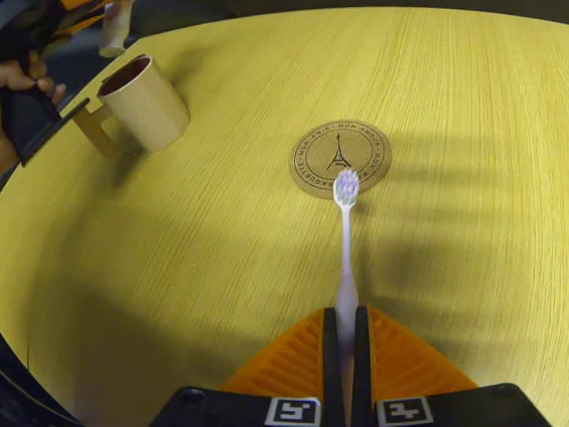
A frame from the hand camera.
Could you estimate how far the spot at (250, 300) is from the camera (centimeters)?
24.1 cm.

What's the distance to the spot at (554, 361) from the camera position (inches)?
5.4 in.

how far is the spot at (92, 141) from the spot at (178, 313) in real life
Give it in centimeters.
24.6 cm.

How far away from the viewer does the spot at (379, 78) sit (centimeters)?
31.9 cm.

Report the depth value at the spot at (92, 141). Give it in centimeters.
33.1 cm.

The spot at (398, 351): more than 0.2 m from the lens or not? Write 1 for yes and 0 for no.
0

